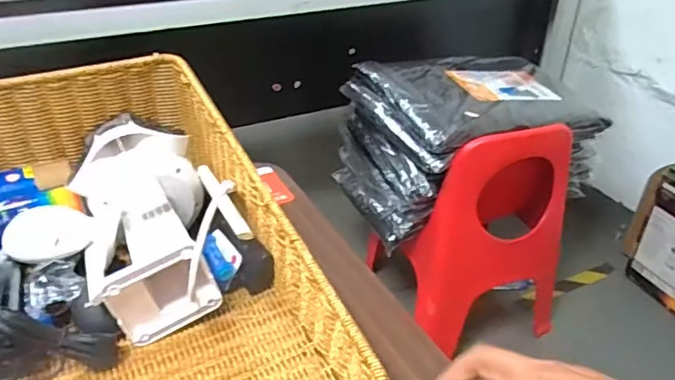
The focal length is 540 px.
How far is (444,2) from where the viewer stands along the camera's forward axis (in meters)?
1.577

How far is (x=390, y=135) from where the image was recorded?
3.478 feet

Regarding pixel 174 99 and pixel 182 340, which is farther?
pixel 174 99

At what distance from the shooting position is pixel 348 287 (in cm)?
53.4

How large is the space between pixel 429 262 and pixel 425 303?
0.100m

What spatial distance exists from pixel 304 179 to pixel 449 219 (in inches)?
24.19

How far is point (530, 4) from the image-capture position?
150.8 centimetres

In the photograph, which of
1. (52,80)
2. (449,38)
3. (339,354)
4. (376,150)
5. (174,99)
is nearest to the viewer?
(339,354)

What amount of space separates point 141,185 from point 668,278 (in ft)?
4.242

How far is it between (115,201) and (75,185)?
3.9cm

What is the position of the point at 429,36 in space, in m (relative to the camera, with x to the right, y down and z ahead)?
(0.280, -0.466, 1.641)

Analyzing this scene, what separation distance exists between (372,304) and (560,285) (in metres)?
1.143

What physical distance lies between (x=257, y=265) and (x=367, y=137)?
70.7 cm

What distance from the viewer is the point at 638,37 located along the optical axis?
137.3 cm

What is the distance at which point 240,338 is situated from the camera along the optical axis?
1.547 feet

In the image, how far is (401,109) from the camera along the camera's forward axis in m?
1.026

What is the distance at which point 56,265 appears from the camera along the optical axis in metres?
0.488

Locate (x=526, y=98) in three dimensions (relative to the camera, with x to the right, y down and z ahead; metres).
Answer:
(0.387, -0.188, 1.096)

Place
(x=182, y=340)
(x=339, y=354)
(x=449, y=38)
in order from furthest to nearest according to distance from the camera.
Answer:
(x=449, y=38) → (x=182, y=340) → (x=339, y=354)

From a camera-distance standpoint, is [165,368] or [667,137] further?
[667,137]

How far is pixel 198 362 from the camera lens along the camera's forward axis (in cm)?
44.9

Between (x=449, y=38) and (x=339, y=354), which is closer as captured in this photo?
(x=339, y=354)

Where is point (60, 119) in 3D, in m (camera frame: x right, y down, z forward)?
(-0.307, -0.078, 0.612)
